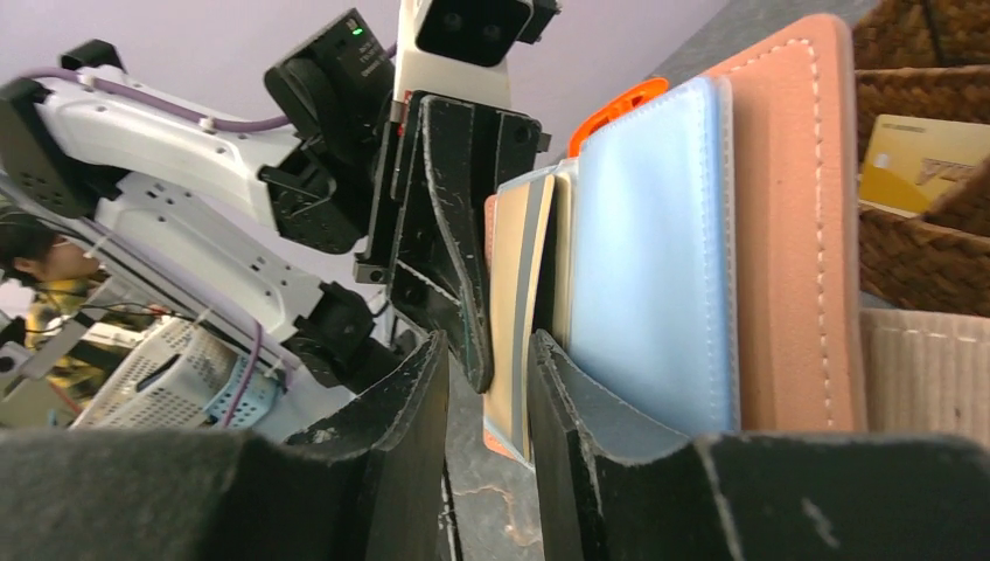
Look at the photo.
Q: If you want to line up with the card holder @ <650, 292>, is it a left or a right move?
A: right
